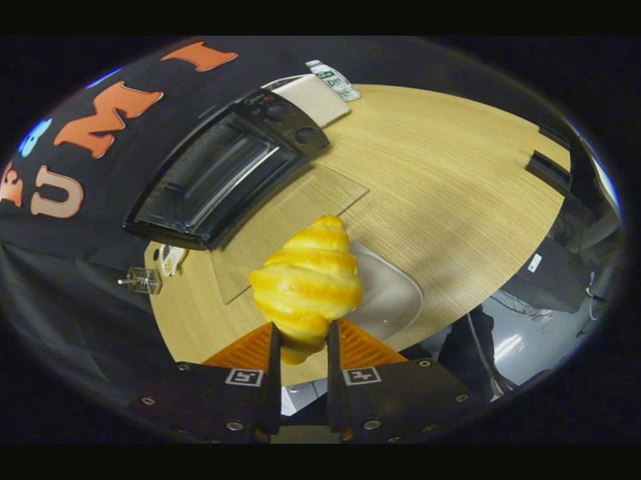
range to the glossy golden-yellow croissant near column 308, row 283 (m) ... 0.117
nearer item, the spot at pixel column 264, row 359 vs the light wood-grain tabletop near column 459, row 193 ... spot at pixel column 264, row 359
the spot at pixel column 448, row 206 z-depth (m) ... 0.225
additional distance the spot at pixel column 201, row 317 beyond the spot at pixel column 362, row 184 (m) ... 0.085
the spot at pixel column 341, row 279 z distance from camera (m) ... 0.124
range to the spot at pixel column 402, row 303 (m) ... 0.214
